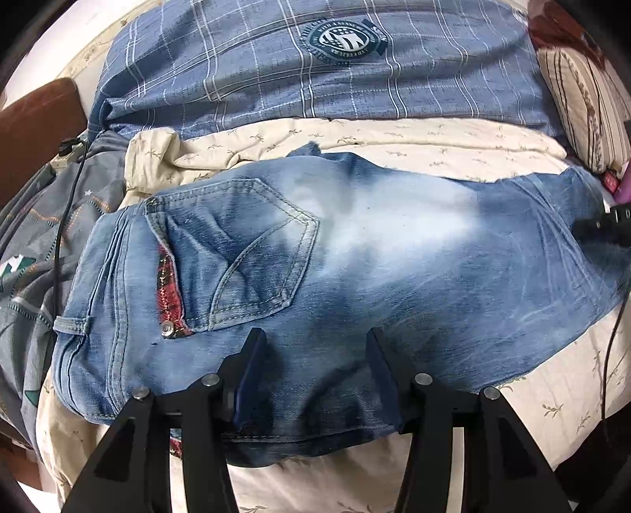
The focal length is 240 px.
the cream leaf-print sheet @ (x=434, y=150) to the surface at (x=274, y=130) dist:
24.8 cm
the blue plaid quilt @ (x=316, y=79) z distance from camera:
30.8 cm
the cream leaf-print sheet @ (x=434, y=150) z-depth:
26.4 cm
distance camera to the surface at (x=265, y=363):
11.2 cm
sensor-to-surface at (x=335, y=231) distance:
16.4 cm
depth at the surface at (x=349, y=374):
10.7 cm
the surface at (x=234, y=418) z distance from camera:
6.3 cm
